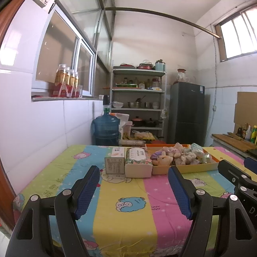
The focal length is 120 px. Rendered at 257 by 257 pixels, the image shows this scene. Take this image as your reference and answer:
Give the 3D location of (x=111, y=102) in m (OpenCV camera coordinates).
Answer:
(-0.310, -0.493, 2.236)

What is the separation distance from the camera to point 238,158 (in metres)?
0.458

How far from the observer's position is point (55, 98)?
1.654 feet

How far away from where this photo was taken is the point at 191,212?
0.057 metres

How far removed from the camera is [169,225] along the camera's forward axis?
18.8 centimetres

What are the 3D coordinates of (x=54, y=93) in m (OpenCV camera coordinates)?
(-0.397, -0.191, 0.544)

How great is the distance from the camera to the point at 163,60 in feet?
7.640

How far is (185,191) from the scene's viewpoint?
74 millimetres

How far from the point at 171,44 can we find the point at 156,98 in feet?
4.715

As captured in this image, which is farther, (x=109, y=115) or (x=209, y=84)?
(x=209, y=84)

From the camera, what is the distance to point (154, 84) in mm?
2359

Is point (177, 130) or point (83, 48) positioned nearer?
point (83, 48)

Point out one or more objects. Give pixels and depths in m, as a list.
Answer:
- striped cartoon tablecloth (125, 217): 0.219 m

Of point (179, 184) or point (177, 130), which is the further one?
point (177, 130)

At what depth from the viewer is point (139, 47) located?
2.266 m

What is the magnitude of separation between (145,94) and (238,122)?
183.9 centimetres

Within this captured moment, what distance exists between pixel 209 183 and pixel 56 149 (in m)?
0.670

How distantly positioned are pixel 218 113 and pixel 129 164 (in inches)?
84.23
